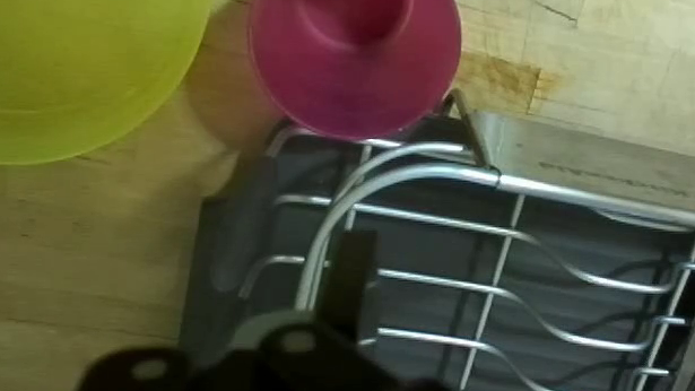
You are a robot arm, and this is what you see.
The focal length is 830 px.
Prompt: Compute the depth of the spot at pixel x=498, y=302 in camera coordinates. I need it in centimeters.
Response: Around 38.9 centimeters

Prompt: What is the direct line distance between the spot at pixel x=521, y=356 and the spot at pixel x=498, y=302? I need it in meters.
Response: Around 0.035 meters

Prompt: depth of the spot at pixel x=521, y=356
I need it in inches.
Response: Around 15.9 inches

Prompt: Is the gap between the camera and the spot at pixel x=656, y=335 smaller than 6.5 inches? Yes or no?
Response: No

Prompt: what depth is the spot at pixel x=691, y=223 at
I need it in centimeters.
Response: Around 28.4 centimeters

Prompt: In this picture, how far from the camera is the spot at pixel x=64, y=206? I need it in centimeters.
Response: Around 41.7 centimeters

